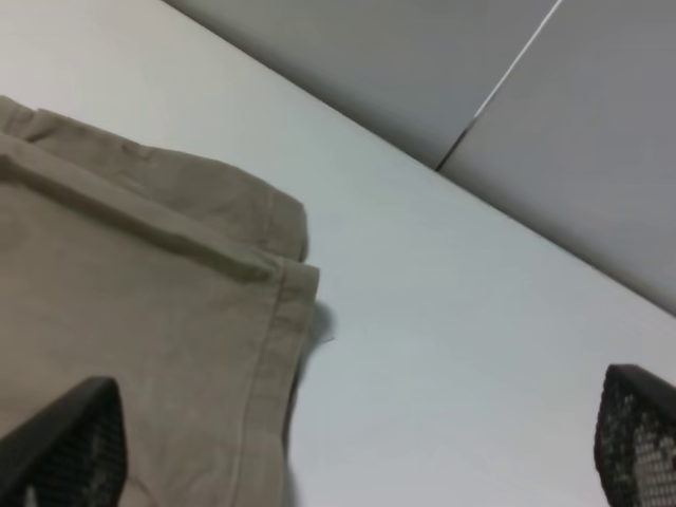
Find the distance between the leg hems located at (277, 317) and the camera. About 0.375 m from the camera.
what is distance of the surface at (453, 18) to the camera About 0.400 m from the camera.
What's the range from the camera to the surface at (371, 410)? 0.379 m or so.
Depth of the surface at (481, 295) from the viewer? Estimated at 0.443 m.
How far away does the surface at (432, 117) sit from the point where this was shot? It's roughly 0.464 m from the lens.
